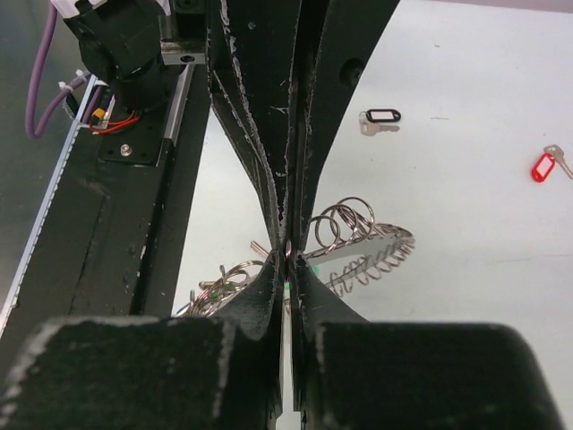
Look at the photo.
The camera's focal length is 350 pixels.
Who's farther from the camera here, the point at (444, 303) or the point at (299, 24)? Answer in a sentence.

The point at (444, 303) sits farther back.

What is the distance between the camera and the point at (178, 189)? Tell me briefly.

Depth: 42.7 centimeters.

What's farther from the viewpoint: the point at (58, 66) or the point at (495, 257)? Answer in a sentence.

The point at (58, 66) is further away.

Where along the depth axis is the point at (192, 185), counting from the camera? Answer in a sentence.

The camera is 42.8 centimeters from the point at (192, 185).

